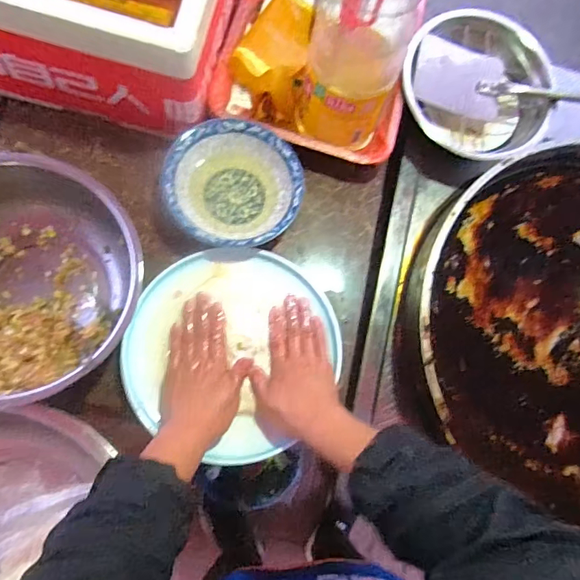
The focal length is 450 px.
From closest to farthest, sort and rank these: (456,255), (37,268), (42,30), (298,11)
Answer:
(42,30) < (37,268) < (456,255) < (298,11)

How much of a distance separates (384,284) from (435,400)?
7.21 inches

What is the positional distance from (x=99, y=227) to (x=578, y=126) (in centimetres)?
76.0

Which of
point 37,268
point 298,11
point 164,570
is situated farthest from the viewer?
point 298,11

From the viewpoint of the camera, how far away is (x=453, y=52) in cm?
67.2

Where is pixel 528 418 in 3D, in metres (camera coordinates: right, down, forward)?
(0.332, 0.179, 0.615)

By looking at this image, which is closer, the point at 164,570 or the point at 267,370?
the point at 164,570

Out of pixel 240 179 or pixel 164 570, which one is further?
pixel 240 179

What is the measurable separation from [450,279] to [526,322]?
0.424 ft

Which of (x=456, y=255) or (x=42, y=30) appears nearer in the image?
(x=42, y=30)

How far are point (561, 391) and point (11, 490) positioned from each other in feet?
2.44

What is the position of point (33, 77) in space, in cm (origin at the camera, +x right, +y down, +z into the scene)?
(-31.4, -26.0, 56.6)

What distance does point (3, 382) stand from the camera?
479mm

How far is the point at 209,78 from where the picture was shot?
60.1cm

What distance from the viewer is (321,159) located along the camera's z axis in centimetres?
65.5

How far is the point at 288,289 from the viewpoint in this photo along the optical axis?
58.3 centimetres

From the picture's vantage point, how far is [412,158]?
71.8 centimetres

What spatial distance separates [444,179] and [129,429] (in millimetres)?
571

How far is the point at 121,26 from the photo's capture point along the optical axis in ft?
1.57

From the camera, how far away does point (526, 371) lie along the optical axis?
628mm

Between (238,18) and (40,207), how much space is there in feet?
1.25

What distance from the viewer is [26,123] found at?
0.62 metres

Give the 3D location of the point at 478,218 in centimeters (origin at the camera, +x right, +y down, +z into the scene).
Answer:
(27.4, -10.4, 65.3)
